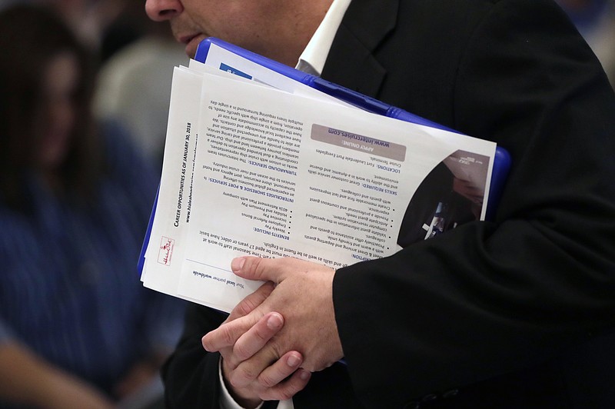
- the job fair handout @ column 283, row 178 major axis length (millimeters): 290
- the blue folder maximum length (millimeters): 276
